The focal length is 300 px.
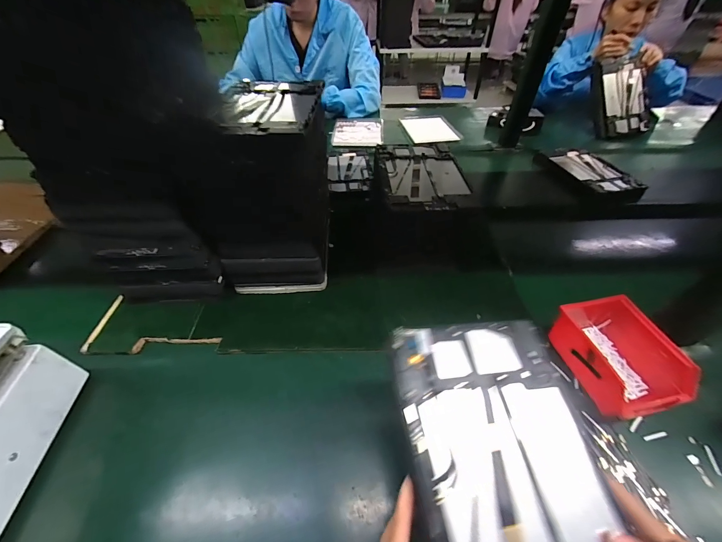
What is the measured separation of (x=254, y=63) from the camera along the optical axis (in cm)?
128.1

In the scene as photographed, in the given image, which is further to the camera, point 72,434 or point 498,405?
point 72,434

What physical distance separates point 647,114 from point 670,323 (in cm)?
85.5

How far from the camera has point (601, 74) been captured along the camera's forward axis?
1081mm

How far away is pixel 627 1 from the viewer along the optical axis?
1.128 meters

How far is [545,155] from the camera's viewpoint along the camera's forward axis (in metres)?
0.964

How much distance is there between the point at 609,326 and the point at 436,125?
0.914m

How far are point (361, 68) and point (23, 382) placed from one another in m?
1.330

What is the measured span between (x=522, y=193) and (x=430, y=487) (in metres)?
1.078

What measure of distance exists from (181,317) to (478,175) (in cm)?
96.9

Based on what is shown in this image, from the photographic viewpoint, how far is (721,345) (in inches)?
27.33

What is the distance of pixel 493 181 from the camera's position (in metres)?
1.086

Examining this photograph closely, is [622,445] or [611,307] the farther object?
[611,307]

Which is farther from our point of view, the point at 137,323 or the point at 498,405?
the point at 137,323

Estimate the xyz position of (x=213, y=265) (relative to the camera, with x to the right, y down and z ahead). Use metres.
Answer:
(-0.233, -0.008, 0.478)

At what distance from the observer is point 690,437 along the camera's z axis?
1.246ft

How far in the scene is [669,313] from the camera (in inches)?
31.83

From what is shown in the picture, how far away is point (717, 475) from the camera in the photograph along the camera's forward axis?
1.156ft

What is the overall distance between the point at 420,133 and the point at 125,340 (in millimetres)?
1080

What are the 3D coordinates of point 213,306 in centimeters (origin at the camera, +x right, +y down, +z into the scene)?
(-24.0, 5.7, 49.4)

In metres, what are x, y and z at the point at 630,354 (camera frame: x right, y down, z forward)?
(0.392, 0.121, 0.441)

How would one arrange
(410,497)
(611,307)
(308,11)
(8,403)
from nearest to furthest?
1. (410,497)
2. (8,403)
3. (611,307)
4. (308,11)

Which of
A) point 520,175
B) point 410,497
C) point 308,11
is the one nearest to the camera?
point 410,497
